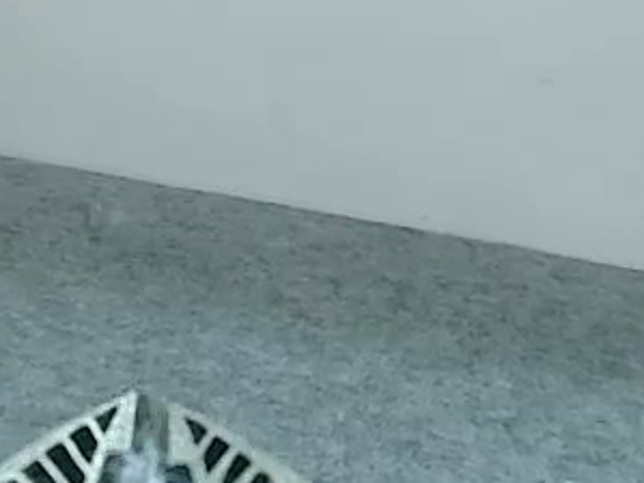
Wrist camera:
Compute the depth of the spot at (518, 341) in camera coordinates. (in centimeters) about 41.6 centimeters
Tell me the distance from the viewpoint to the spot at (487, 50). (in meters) about 0.451 meters
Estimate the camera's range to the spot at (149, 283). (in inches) about 15.7 inches
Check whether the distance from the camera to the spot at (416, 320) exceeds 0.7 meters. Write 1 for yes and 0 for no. 0
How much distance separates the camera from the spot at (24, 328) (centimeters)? about 35.4 centimeters
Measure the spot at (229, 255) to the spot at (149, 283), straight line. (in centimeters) about 4.6 centimeters
